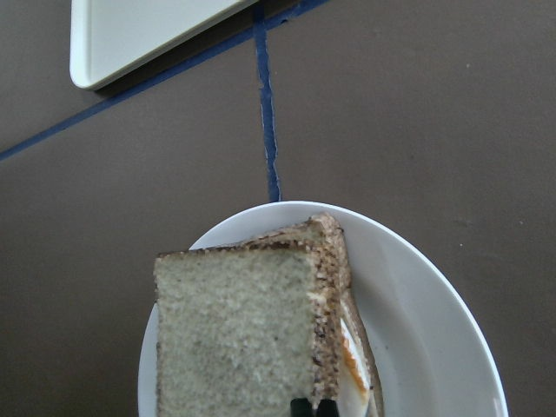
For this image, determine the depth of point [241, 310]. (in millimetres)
153 mm.

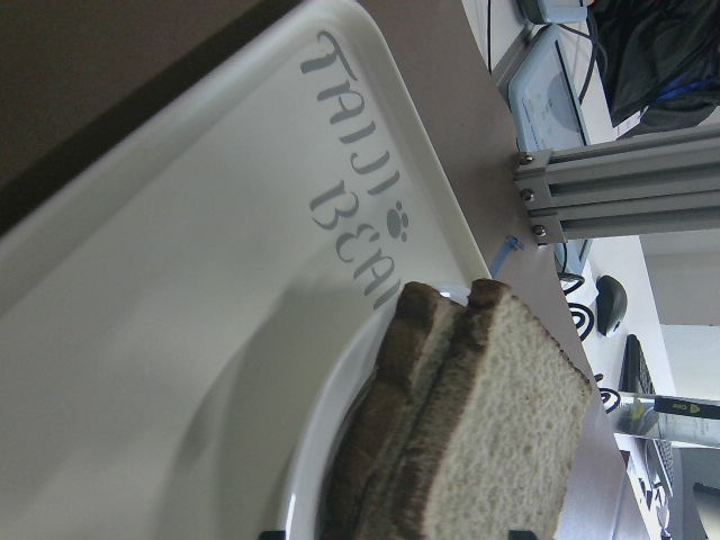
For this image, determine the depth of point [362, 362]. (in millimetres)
193 mm.

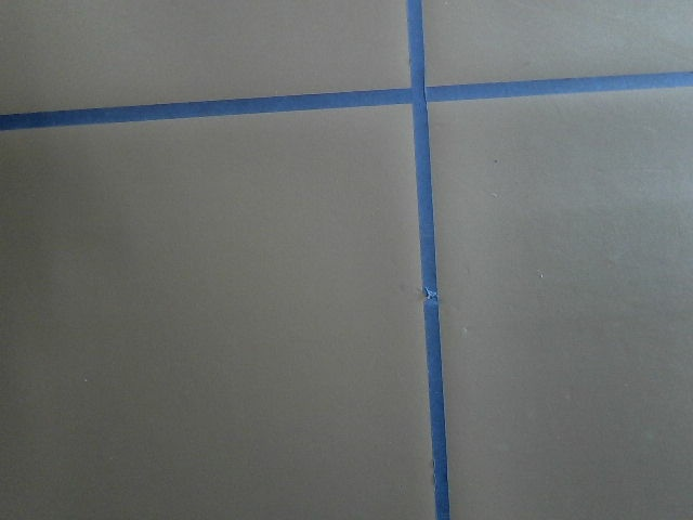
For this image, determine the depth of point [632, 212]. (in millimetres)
342 mm.

